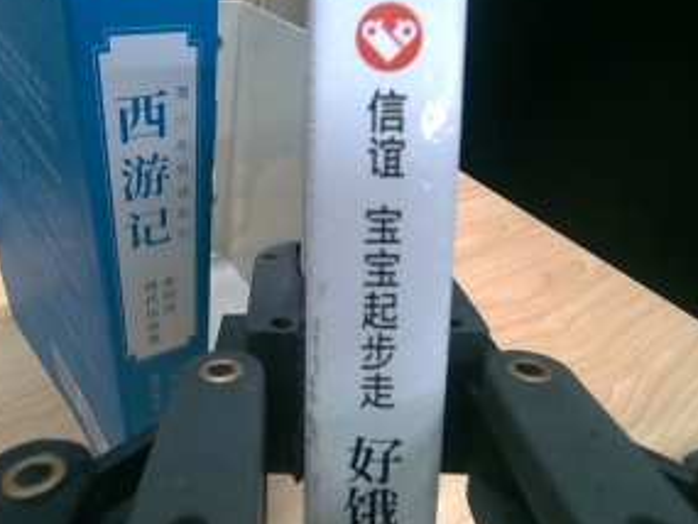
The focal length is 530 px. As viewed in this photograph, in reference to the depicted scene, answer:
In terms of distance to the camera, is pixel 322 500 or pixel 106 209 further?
pixel 106 209

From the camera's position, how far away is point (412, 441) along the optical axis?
0.075 meters

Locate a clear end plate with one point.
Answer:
[263, 121]

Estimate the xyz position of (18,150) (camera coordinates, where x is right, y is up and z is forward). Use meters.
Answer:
(-0.101, 0.034, 0.151)

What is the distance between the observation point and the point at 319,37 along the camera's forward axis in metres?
0.062

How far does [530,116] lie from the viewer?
109.4 cm

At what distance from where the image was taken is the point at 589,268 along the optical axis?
455 mm

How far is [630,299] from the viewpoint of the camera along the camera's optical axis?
1.405 ft

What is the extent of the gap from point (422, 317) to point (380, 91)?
29 mm

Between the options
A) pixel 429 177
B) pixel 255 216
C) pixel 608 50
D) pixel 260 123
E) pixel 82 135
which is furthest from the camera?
pixel 608 50

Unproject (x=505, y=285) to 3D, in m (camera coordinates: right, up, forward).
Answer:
(0.115, -0.017, 0.411)

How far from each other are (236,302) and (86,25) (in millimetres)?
257

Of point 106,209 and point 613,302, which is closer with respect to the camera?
point 106,209

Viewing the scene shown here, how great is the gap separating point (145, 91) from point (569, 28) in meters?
1.063

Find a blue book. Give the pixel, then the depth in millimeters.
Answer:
(99, 172), 104 millimeters

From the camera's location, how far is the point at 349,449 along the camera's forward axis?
74mm

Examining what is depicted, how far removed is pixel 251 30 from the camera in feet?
0.905

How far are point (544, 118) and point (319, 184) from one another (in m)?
1.091

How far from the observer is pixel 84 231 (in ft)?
0.385
